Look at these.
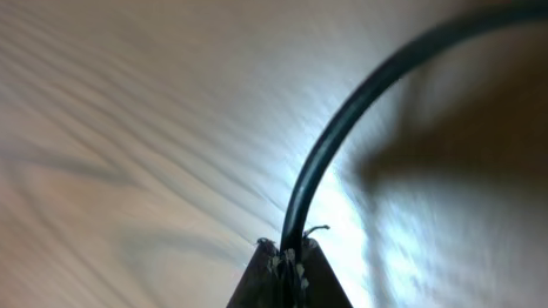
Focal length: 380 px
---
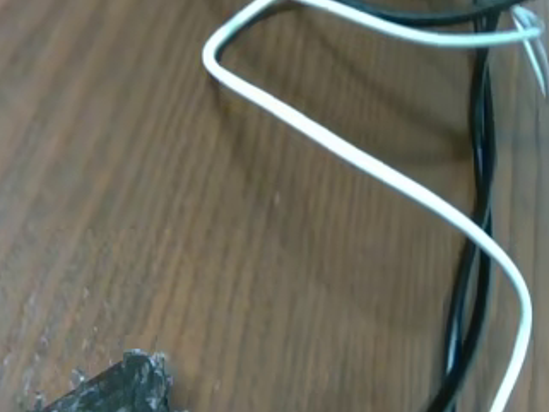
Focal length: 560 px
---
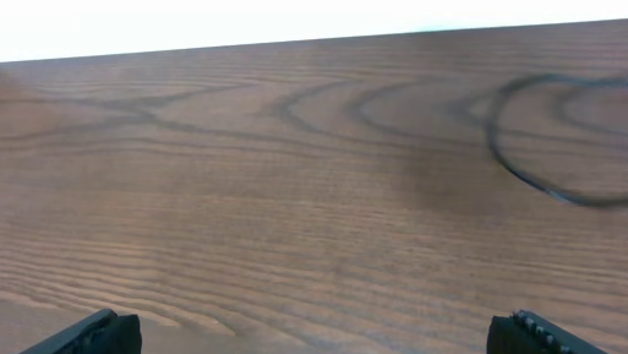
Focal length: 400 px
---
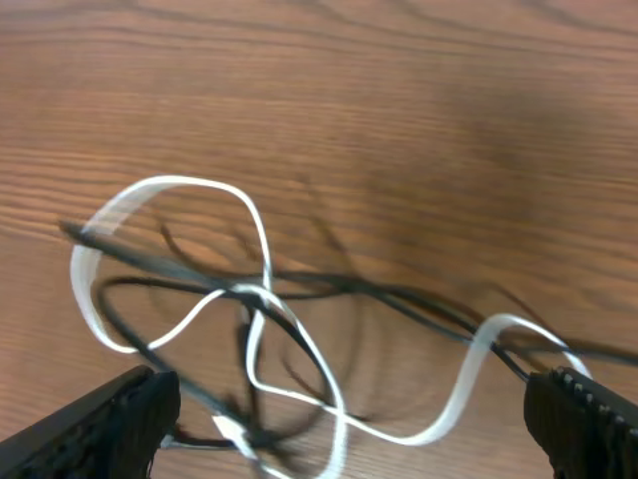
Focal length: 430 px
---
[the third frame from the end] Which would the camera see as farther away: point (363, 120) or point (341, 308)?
point (363, 120)
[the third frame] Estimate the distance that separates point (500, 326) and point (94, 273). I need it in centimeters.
~46.9 centimeters
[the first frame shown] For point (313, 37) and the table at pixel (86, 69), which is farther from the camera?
the table at pixel (86, 69)
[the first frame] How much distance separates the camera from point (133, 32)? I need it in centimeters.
~13.0 centimeters
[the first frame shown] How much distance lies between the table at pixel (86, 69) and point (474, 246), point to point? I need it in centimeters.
~14.7 centimeters
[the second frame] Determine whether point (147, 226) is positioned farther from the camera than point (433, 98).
no
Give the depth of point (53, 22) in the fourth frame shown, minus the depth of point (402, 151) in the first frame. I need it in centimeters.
34.4 centimeters
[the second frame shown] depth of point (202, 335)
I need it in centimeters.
~12.9 centimeters
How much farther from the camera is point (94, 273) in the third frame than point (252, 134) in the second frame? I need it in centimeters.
29.3 centimeters
